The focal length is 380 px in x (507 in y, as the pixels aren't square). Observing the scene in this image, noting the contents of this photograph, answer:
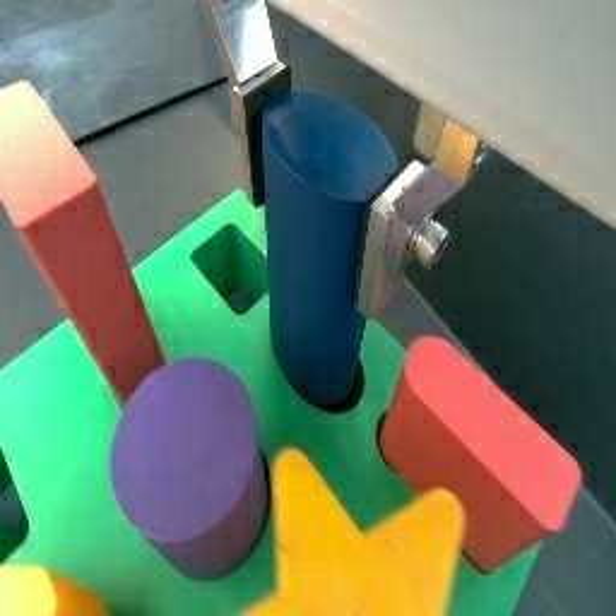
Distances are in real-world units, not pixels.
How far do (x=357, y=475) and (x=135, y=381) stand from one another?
0.105 metres

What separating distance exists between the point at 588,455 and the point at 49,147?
11.16 inches

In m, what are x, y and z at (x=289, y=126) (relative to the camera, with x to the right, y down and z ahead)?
(-0.004, -0.051, 0.141)

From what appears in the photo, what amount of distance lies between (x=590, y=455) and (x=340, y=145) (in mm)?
202

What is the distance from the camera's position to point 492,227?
0.232m

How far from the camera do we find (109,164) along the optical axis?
35.7 centimetres

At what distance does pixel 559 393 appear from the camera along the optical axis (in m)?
0.220

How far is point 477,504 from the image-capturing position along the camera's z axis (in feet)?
0.446

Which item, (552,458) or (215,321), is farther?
(215,321)

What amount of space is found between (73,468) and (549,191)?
0.265m

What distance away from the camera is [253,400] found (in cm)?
19.0

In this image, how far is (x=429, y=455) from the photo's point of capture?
0.147 meters

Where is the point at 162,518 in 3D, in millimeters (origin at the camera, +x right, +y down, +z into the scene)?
(-43, 50, 117)

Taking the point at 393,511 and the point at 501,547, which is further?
the point at 393,511

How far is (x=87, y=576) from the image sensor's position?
15.3 cm

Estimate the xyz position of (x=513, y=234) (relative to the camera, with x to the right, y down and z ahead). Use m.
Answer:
(0.127, -0.033, 0.223)

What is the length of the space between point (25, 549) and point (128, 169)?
0.268 metres

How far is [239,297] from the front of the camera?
0.284 metres

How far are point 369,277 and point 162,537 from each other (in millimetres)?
91

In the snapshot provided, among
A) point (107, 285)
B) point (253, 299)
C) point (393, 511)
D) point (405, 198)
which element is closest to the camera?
point (405, 198)

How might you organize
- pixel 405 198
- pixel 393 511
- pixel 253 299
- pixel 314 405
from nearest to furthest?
pixel 405 198 < pixel 393 511 < pixel 314 405 < pixel 253 299

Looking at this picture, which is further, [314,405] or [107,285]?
[314,405]

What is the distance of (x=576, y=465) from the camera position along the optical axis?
12.4cm
